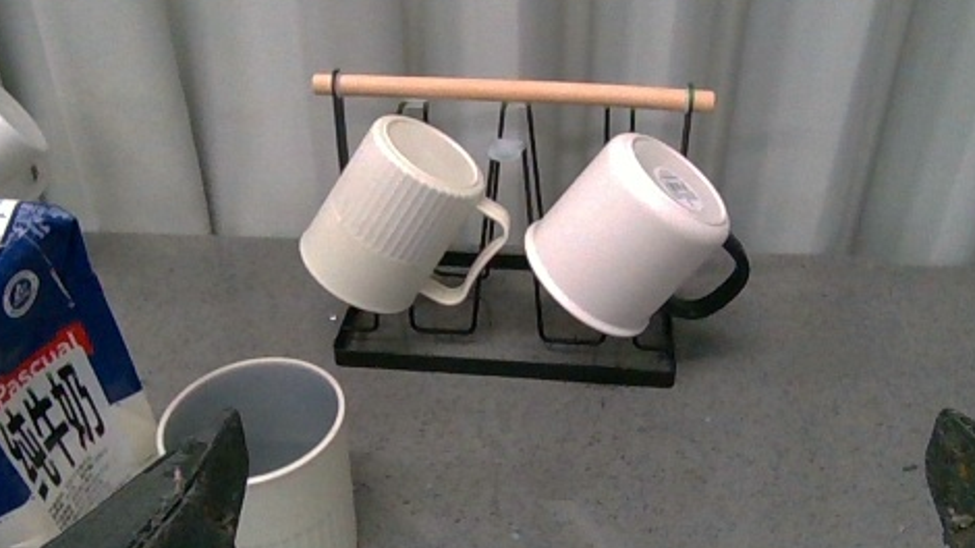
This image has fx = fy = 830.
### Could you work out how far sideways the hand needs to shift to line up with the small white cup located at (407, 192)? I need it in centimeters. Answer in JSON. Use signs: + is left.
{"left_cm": 6.2}

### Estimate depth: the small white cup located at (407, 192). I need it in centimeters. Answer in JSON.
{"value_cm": 46.2}

